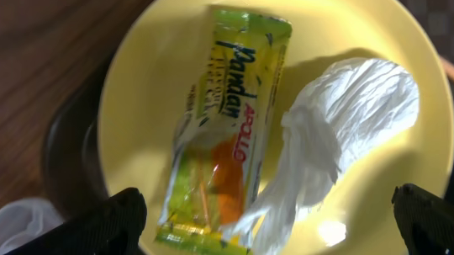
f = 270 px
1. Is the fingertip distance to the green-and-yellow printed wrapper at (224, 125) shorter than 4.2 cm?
no
